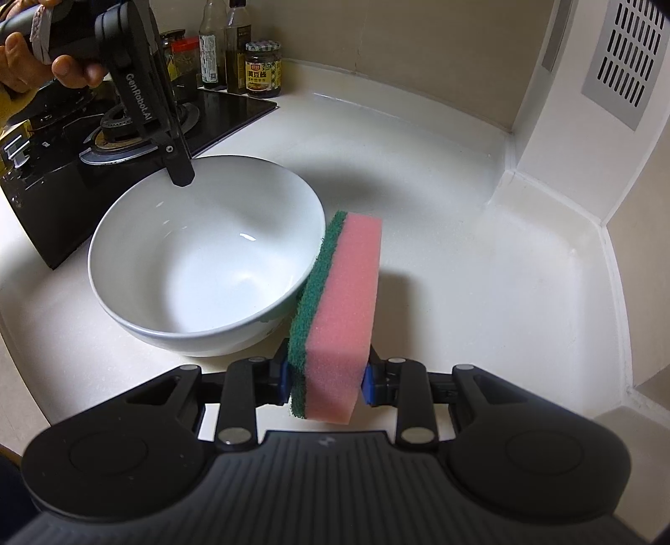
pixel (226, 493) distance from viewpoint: 4 cm.
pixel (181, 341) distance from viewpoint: 13 cm.
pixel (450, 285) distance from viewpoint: 27 cm.
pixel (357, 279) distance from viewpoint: 13 cm.
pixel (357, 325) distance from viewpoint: 11 cm.
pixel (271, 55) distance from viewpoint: 44 cm.
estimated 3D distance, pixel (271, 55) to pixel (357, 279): 49 cm.
